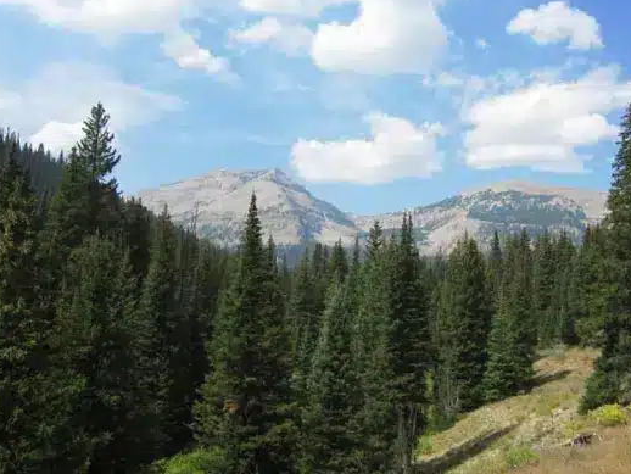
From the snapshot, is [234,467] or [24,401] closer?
[24,401]

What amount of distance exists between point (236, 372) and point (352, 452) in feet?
31.4

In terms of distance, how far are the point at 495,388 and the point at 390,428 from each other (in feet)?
65.9

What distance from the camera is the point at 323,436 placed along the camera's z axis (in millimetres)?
33090

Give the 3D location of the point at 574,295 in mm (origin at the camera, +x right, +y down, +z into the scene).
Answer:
(31834, 7210, 66533)

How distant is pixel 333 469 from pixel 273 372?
8.18 m

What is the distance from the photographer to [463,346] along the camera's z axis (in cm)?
5514

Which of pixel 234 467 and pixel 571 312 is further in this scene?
pixel 571 312

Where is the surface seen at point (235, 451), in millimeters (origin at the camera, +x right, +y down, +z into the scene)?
(-3995, 10758, 27250)

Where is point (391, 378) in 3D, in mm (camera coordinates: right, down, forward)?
(5308, 9854, 37780)

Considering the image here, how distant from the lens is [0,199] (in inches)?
1144

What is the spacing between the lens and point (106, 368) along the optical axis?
22.6 m

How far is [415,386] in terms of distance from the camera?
37550mm

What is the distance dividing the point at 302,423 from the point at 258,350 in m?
8.35

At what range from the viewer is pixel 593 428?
25.7 metres

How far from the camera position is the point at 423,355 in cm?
3849

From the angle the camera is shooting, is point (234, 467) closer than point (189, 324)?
Yes

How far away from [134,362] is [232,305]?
7004 mm

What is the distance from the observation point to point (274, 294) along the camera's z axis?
1290 inches

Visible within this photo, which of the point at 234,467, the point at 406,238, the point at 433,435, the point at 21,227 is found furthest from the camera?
the point at 433,435

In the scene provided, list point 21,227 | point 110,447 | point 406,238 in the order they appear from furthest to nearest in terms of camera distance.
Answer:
point 406,238
point 110,447
point 21,227

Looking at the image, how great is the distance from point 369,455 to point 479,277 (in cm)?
2880

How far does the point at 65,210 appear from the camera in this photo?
1610 inches
